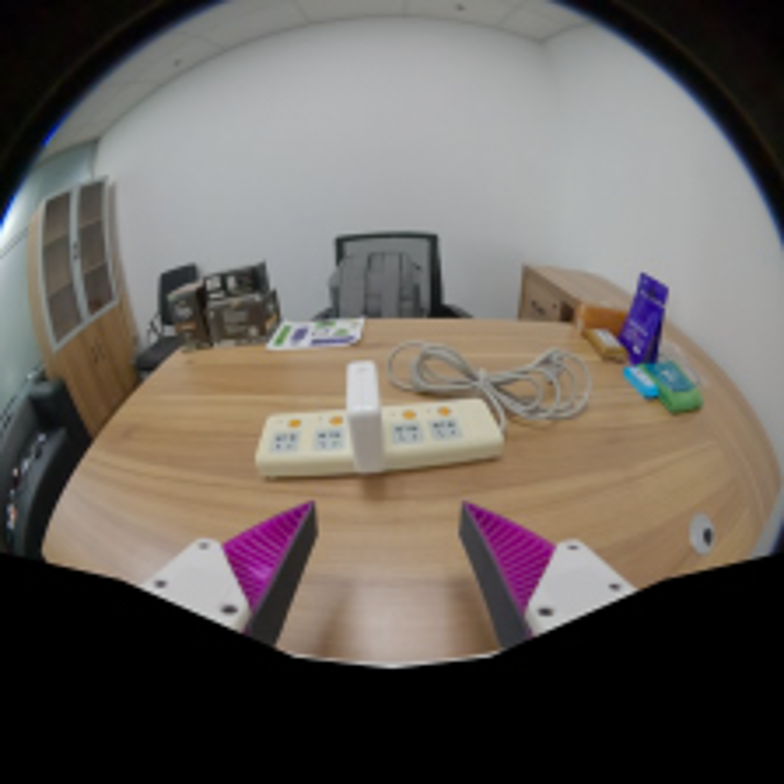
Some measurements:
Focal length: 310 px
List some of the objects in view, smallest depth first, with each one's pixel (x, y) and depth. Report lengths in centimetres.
- white power adapter: [362, 379], 27.0 cm
- white power strip: [418, 435], 32.1 cm
- coiled gray cable: [558, 393], 35.7 cm
- blue packet: [635, 376], 43.1 cm
- black box: [250, 278], 52.7 cm
- brown box: [187, 306], 53.8 cm
- brown box: [253, 316], 56.6 cm
- brown box: [589, 316], 58.6 cm
- white printed paper: [330, 330], 63.8 cm
- gray backpack: [386, 285], 100.9 cm
- wooden cabinet: [547, 292], 106.4 cm
- black office chair: [411, 257], 110.1 cm
- black office chair: [162, 341], 160.6 cm

